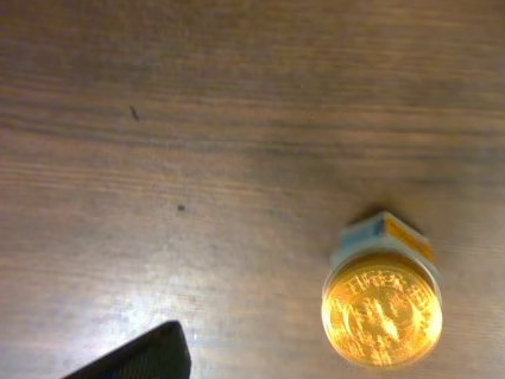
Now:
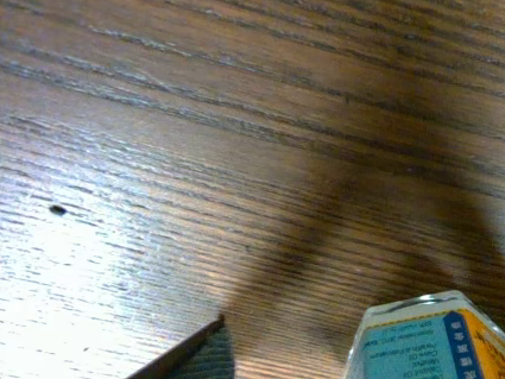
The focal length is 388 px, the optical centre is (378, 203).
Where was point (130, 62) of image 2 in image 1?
[208, 131]
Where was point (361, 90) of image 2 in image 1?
[311, 122]
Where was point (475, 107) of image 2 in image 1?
[367, 118]
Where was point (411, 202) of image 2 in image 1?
[349, 172]
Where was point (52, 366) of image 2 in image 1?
[182, 305]
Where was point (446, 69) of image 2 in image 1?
[347, 103]
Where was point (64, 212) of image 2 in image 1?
[183, 211]
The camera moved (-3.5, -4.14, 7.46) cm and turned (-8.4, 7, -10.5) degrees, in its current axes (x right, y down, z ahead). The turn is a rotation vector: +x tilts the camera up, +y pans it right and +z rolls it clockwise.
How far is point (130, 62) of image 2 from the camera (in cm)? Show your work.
In image 1: (208, 131)
Lens distortion: small
Corrected for the turn = (208, 131) rotated by (8.4, -7, 10.5) degrees = (162, 25)
Shift in y = 25 - 62 = -37 px
Pixels from centre = 25 - 203 = -178 px
Depth = (focal length × move down - pixels from centre × move ahead) / shift = (388 × (-4.14) - (-178) × 7.46) / (-37) = (-1606.32 - (-1327.88)) / (-37) = -278.44 / (-37) = 7.5 cm
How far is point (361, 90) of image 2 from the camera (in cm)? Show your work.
In image 1: (311, 122)
Lens distortion: small
Corrected for the turn = (311, 122) rotated by (8.4, -7, 10.5) degrees = (280, 41)
Shift in x = 280 - 361 = -81 px
Pixels from centre = 280 - 378 = -98 px
Depth = (focal length × move right - pixels from centre × move ahead) / shift = (388 × (-3.5) - (-98) × 7.46) / (-81) = (-1358 - (-731.08)) / (-81) = -626.92 / (-81) = 7.7 cm
